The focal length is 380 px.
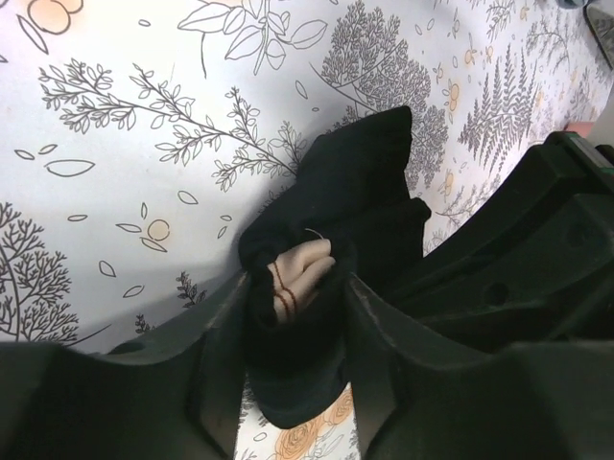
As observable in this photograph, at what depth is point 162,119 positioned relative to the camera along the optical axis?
0.11m

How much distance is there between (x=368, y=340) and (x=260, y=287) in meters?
0.06

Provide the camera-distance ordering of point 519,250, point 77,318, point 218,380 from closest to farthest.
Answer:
point 218,380, point 77,318, point 519,250

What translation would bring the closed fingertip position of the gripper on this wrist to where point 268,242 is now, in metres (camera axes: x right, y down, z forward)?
(-0.011, -0.014, -0.006)

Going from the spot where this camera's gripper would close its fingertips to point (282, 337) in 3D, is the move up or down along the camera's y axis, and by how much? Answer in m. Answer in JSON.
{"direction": "down", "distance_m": 0.018}

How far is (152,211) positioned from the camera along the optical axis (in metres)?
0.12

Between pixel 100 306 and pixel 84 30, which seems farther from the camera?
pixel 100 306

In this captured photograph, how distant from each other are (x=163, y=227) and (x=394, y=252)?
10.7 cm

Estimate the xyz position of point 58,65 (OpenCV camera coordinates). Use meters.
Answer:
(-0.059, -0.041, 0.091)

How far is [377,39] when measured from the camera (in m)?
0.17

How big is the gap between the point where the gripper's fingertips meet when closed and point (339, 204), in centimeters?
3.7

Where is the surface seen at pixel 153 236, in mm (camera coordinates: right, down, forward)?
(-47, 1, 121)

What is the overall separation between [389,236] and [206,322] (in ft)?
0.36

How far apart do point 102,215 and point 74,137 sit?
0.89 inches

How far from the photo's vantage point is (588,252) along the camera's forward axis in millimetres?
110

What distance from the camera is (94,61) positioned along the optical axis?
0.316 ft

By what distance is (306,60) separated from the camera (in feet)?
0.48

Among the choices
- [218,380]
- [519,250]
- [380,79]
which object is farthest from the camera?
[380,79]

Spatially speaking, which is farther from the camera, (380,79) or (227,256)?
(380,79)

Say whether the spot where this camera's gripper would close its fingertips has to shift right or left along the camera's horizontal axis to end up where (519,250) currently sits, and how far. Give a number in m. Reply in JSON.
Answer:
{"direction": "right", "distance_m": 0.079}

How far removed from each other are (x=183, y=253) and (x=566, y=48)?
1.426 feet

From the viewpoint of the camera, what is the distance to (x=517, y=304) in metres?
0.13

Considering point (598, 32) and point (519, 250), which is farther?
point (598, 32)

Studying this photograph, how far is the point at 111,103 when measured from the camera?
0.10 m

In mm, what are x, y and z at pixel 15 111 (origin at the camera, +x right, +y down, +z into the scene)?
(-67, -29, 88)

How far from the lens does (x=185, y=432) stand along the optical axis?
63mm

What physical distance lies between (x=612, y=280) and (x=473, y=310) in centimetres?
4.3
